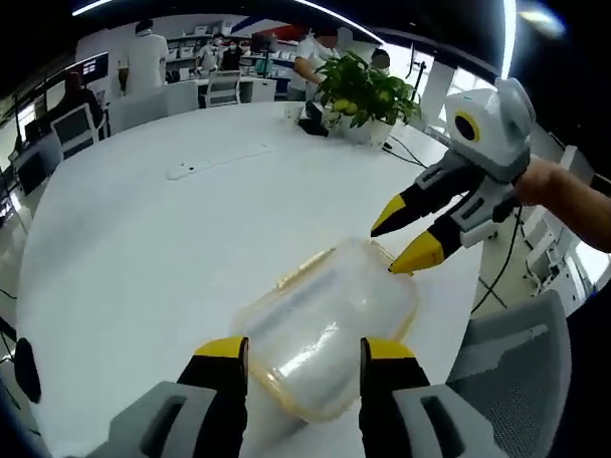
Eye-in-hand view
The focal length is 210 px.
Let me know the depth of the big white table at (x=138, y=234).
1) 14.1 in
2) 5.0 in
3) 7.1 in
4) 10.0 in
4

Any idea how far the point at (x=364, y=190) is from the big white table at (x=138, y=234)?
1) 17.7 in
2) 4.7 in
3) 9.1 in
1

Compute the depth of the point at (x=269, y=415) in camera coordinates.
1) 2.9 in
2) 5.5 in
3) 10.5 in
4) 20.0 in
2

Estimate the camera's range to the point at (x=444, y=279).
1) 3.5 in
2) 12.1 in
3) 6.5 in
2

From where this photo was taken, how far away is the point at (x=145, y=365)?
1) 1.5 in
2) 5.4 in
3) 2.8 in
2

